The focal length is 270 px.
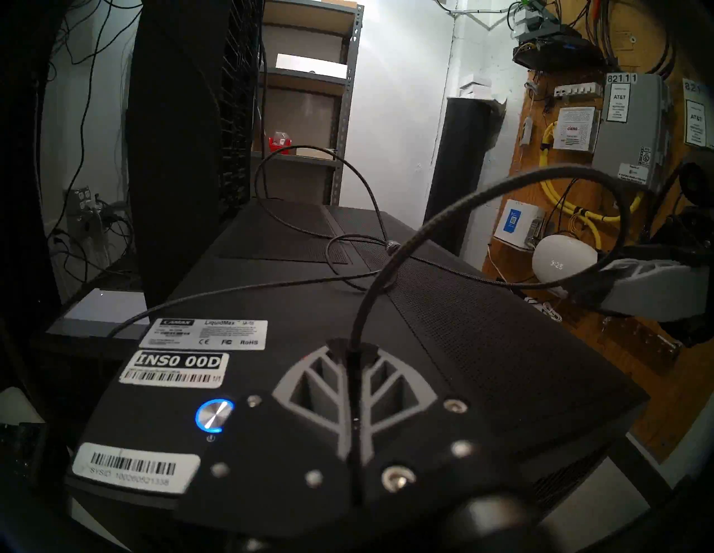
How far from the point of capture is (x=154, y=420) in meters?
0.10

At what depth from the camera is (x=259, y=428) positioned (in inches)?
2.78

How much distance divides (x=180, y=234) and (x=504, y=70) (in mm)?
1815

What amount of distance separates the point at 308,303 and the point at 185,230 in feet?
1.00

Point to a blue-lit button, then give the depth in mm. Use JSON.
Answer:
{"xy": [214, 415], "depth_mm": 107}

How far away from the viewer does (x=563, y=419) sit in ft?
0.41

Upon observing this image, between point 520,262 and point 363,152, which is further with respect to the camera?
point 363,152

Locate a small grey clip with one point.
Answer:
[392,245]

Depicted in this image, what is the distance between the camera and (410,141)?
1.64 meters

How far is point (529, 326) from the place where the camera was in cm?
22.0

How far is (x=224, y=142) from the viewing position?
1.412 ft

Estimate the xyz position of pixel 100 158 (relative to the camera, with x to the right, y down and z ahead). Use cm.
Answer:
(-121.1, -55.2, 104.7)

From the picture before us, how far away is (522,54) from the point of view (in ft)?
2.99

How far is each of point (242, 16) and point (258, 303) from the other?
0.49 metres

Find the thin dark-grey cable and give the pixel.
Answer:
(513, 179)

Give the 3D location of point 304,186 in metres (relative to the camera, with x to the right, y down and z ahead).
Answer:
(-0.305, -0.534, 1.620)

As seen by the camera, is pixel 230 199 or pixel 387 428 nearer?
pixel 387 428

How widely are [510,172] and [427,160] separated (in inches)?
22.13

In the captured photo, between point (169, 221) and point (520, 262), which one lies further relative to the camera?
point (520, 262)

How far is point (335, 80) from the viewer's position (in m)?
1.19
